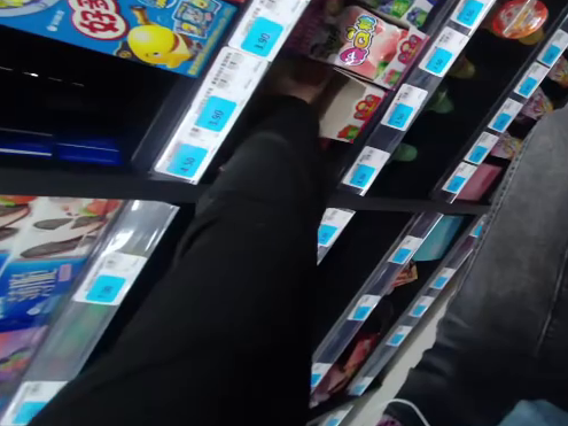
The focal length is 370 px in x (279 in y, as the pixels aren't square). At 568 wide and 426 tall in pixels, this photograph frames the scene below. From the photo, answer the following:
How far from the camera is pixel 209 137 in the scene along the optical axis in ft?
1.310

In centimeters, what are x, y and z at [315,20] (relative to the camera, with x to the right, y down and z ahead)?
(2.4, -30.9, 42.9)

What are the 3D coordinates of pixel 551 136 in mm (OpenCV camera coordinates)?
(241, -86, 282)

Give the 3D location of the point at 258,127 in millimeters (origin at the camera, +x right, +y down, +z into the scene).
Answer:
(-30, -126, 447)

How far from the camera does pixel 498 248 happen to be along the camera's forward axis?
0.316m

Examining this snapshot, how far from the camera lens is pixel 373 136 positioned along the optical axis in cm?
49.5

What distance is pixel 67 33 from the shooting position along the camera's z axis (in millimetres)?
318

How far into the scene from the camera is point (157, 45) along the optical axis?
0.335 m

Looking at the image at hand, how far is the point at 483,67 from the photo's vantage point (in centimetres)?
55.9

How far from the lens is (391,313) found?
1.031 metres

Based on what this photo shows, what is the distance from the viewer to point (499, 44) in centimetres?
51.2

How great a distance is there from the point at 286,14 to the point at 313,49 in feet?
0.463

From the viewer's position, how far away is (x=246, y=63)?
35.0 cm
